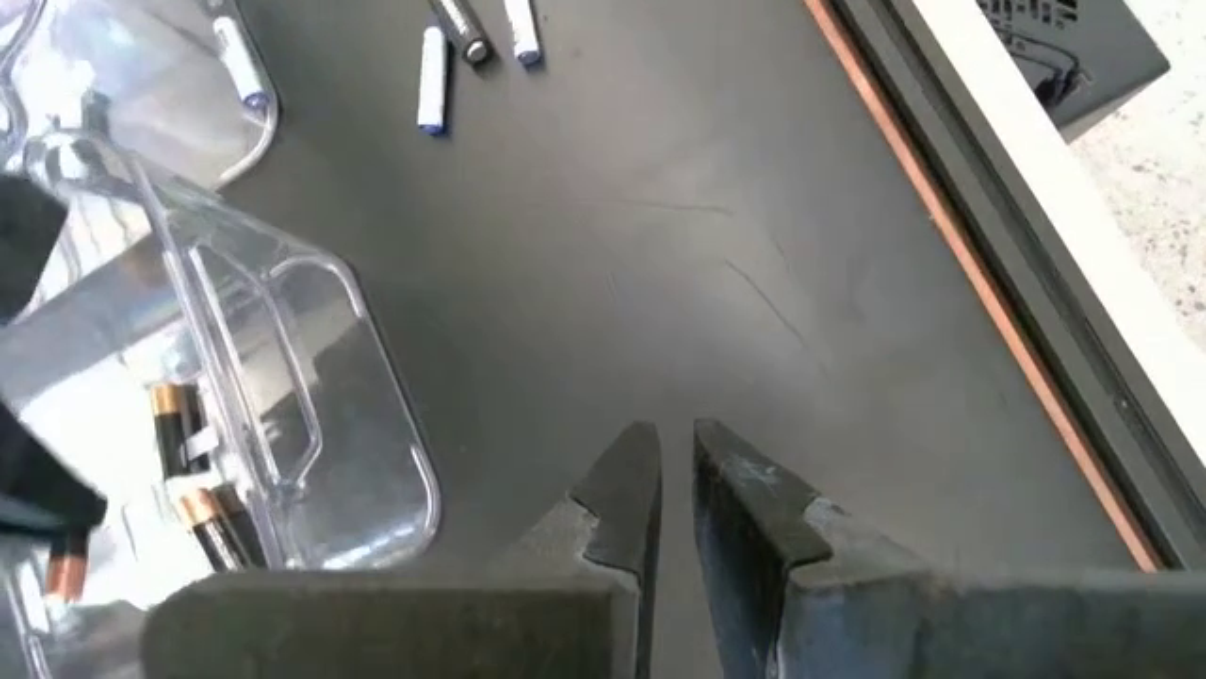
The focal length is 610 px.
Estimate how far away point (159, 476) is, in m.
0.284
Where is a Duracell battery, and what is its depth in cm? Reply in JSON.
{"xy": [68, 546], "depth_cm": 20.6}
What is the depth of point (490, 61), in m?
0.263
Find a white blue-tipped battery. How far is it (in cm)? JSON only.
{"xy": [434, 66], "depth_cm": 26.0}
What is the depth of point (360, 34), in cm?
27.8
